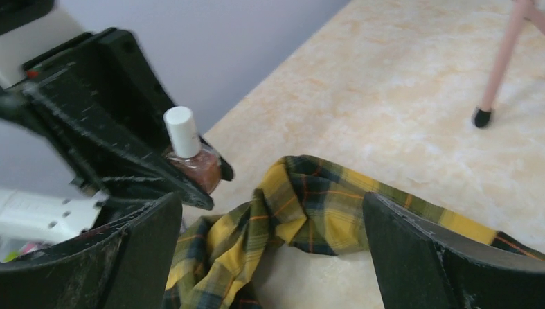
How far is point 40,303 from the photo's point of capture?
61mm

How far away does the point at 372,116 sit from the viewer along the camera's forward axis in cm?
48.2

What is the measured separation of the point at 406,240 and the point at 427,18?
600mm

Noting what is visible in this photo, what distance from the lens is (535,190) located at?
0.30 metres

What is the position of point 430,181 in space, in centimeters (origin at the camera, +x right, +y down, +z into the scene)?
(19.8, 3.4, 36.9)

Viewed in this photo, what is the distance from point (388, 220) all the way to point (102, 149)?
17.9 cm

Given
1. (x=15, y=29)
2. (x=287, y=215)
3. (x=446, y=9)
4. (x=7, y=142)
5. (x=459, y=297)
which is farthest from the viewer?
(x=7, y=142)

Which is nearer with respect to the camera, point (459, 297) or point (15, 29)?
point (459, 297)

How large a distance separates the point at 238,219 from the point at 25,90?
292 mm

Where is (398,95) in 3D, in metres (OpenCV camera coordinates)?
(0.205, -0.096, 0.480)

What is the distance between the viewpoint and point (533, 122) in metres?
0.35

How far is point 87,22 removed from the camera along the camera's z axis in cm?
57.0

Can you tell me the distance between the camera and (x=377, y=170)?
0.42 metres

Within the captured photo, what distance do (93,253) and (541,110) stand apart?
18.42 inches

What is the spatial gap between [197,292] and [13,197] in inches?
11.31

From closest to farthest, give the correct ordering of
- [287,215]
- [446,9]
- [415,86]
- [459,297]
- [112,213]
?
[459,297] < [287,215] < [112,213] < [415,86] < [446,9]

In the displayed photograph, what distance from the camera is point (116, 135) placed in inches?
7.28

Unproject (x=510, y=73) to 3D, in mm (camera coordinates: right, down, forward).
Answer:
(328, -112, 401)

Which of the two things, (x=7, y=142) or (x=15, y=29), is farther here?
(x=7, y=142)

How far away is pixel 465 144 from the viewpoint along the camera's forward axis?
37.4 cm

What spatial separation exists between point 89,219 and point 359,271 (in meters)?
0.36

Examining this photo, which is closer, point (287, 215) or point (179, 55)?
point (287, 215)

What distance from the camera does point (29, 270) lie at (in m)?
0.06
